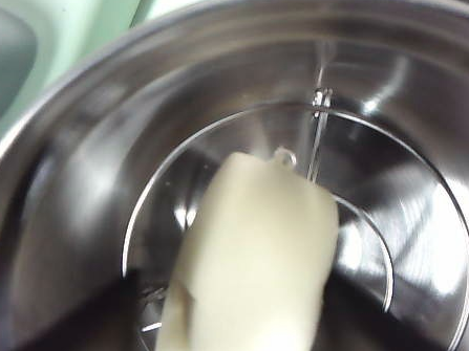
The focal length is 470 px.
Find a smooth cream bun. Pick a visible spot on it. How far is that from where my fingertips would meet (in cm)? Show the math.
Where the fingertips would meet: pixel (232, 282), depth ~ 12.3 cm
Smooth cream bun: pixel (251, 281), depth ~ 10.8 cm
Ahead = object depth - fingertip depth = 10.8 - 12.3 = -1.5 cm
Right of the fingertips ~ 0.4 cm
Down from the fingertips ~ -0.4 cm
Total distance = sqrt(ahead**2 + right**2 + down**2) = sqrt((-1.5)**2 + 0.4**2 + (-0.4)**2) = 1.6 cm
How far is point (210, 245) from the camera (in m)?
0.109
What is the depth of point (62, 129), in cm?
9.6
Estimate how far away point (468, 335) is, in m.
0.156
